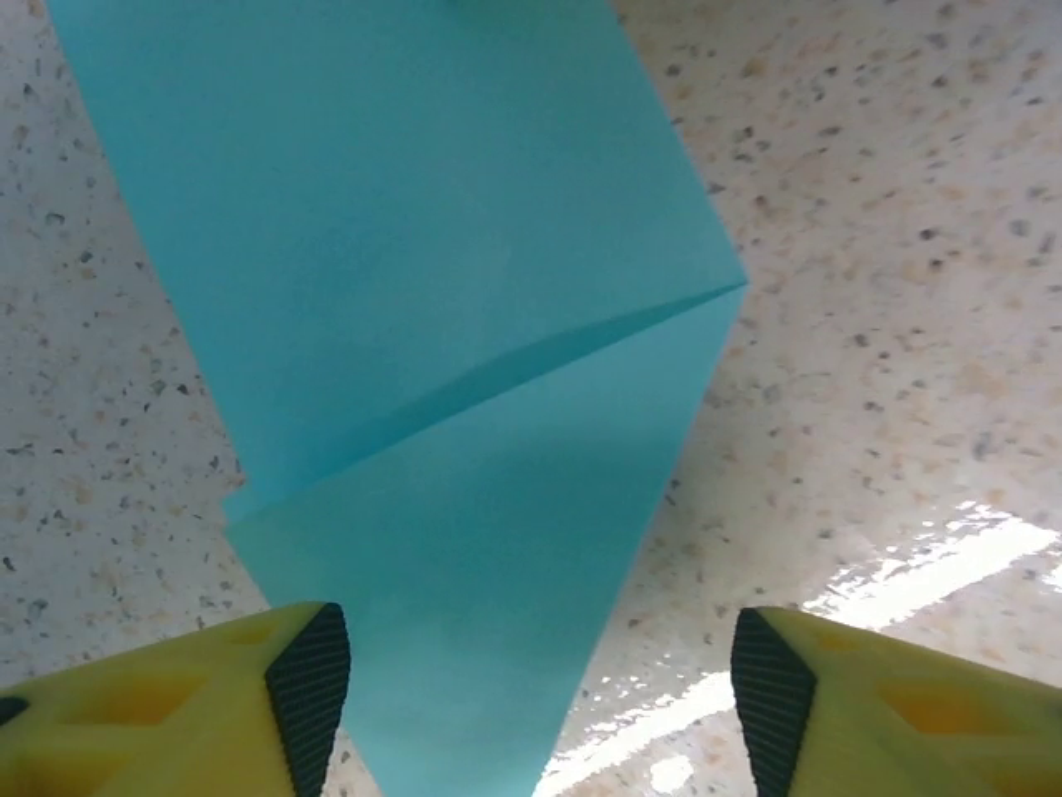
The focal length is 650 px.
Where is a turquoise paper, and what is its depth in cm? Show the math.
Location: (448, 266)
Endpoints: (225, 419), (729, 247)
Span in pixels = √((729 − 225)² + (419 − 247)²) = 533 px
True span ≈ 10.5 cm
Depth = focal length × true span / span in pixels = 650 × 10.5 / 533 = 12.8 cm
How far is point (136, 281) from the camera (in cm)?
13.4
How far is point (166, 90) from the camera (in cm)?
12.7
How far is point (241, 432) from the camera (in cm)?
13.3
